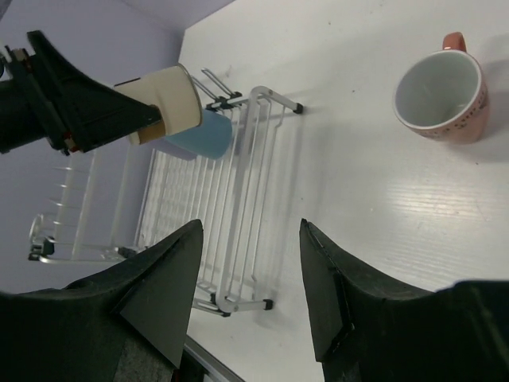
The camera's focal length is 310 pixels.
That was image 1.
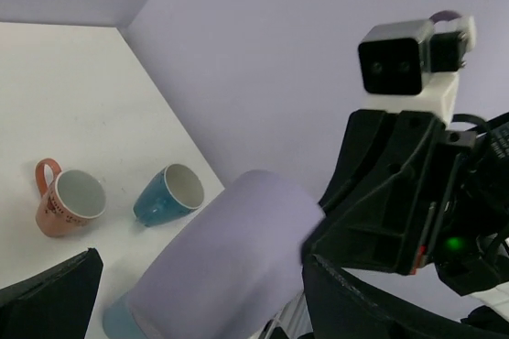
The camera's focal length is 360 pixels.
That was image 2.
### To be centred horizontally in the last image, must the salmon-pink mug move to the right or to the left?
right

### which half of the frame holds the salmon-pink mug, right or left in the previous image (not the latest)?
right

